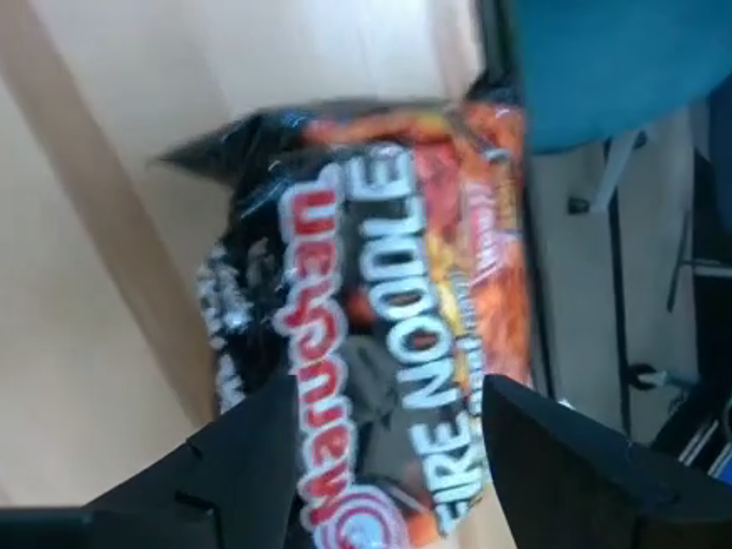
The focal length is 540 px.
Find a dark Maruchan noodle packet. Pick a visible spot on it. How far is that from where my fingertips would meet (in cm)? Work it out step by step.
Where the fingertips would meet: at (390, 401), depth ≈ 11.0 cm
Dark Maruchan noodle packet: at (362, 290), depth ≈ 12.4 cm
Forward = object depth − fingertip depth = 12.4 − 11.0 = 1.4 cm
Right of the fingertips ≈ -0.5 cm
Down from the fingertips ≈ -2.3 cm
Distance = √(forward² + right² + down²) = √(1.4² + (-0.5)² + (-2.3)²) = 2.7 cm
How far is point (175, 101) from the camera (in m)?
0.128
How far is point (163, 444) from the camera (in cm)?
14.7
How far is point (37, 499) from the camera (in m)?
0.130
